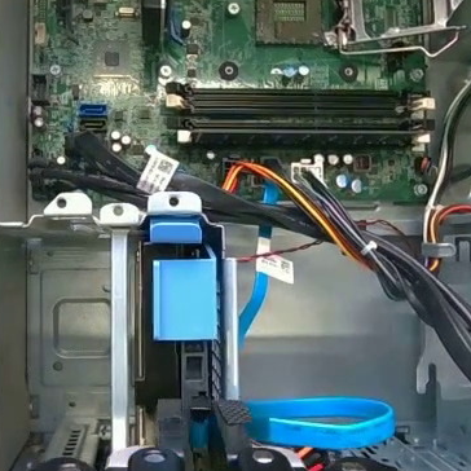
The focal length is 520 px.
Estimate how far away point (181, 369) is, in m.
0.169
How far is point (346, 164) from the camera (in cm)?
31.2
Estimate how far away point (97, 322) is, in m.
0.317
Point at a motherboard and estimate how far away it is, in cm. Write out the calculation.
Pixel: (185, 25)
Opposite edges: (31, 56), (425, 56)
Size in pixels = 425 - 31 = 394 px
Physical size ≈ 24.3 cm
Depth = focal length · physical size / size in pixels = 520 · 24.3 / 394 = 32.1 cm
